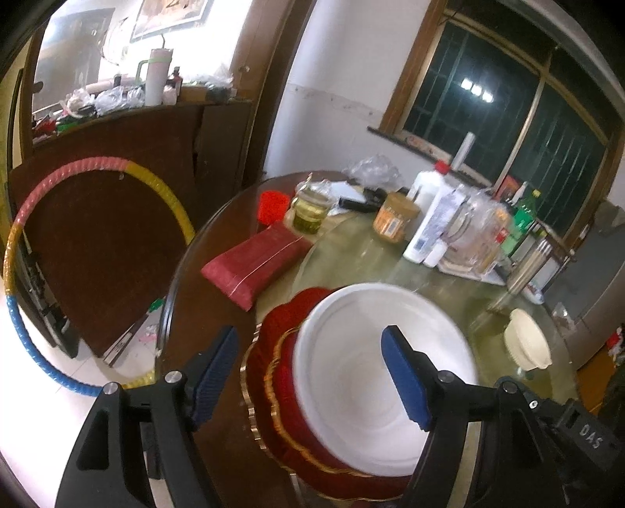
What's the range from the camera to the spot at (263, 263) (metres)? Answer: 0.331 m from the camera.
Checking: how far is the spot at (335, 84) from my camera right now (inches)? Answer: I'd estimate 52.9 in.
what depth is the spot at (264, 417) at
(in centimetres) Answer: Its depth is about 13.7 cm.
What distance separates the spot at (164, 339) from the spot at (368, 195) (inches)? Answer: My estimate is 23.9 in.
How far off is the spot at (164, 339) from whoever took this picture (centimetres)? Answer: Roughly 22.4 cm.
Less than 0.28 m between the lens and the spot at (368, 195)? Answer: no
